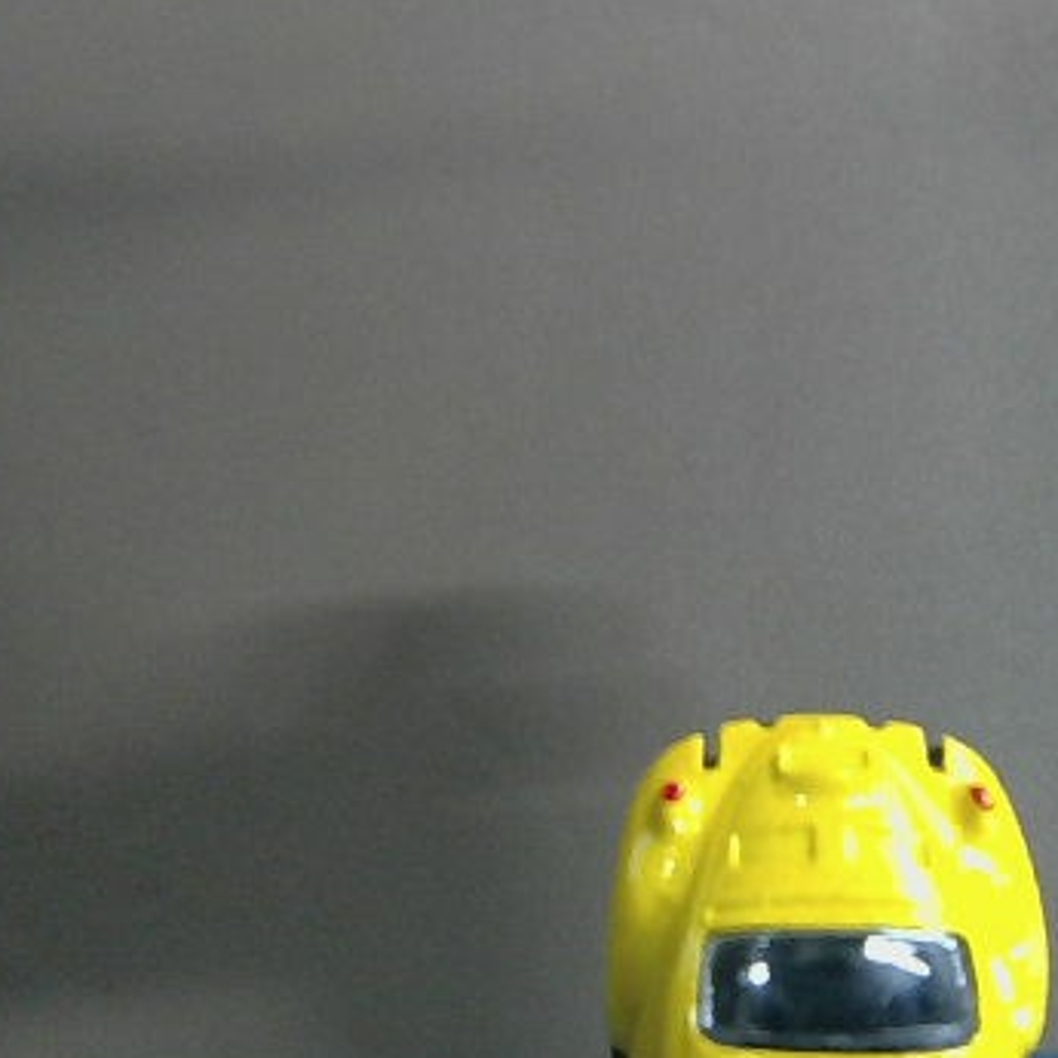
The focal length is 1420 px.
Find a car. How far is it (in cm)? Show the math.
Position in the image: (829, 949)
Edge pixels: (611, 953), (1047, 953)
Size in pixels = 1047 - 611 = 436 px
Actual size ≈ 4.6 cm
Distance = focal length * actual size / size in pixels = 1420 * 4.6 / 436 = 15.0 cm
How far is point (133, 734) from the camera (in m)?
0.257
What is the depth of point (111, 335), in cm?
26.0
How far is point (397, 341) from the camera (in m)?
0.262
